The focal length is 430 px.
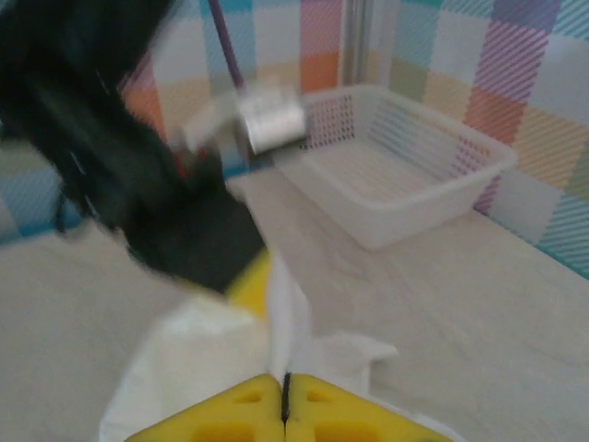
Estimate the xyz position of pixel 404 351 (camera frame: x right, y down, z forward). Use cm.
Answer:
(11.8, 14.0, 45.5)

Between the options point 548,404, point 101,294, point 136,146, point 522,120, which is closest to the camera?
point 136,146

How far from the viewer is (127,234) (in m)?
0.21

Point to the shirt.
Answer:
(197, 356)

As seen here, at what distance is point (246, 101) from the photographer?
245mm

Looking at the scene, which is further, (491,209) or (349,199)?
(491,209)

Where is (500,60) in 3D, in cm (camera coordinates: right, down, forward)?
(27.5, -21.5, 58.7)

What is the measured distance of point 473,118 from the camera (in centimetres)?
65.0

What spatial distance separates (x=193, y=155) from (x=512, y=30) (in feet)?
1.73

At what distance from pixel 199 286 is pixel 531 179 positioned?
0.54m

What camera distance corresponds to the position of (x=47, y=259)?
0.57 m

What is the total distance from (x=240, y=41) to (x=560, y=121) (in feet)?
1.55

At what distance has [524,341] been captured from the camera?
0.47 metres

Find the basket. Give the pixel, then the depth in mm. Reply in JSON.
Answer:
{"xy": [403, 177], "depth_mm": 734}

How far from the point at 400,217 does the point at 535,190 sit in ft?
0.69

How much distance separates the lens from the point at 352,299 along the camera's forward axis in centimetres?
51.7

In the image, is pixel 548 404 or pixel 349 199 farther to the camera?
pixel 349 199

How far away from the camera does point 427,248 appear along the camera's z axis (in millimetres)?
594

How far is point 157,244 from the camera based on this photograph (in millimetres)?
213
